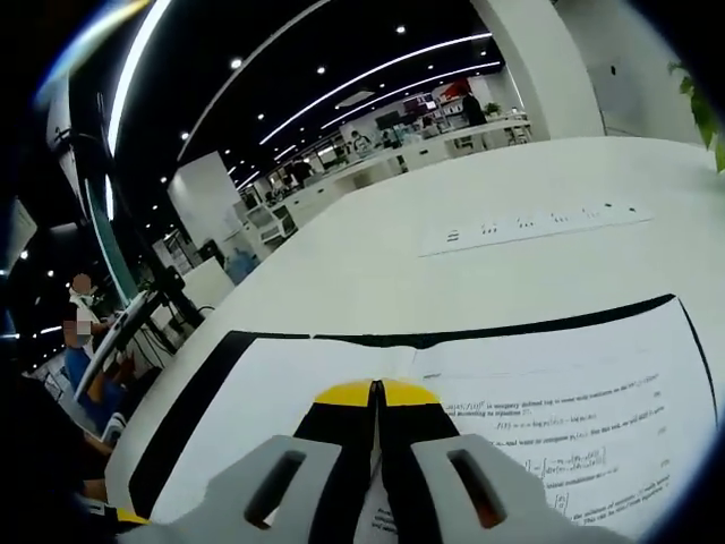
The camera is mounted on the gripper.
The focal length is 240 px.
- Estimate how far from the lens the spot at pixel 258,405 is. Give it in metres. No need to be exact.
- around 0.15 m
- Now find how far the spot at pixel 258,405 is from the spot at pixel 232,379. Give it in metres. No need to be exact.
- around 0.07 m
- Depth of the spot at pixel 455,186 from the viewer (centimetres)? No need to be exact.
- around 42 cm
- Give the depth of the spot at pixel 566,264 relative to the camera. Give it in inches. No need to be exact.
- around 6 in
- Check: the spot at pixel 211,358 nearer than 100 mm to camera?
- no
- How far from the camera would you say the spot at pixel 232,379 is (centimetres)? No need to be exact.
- around 20 cm
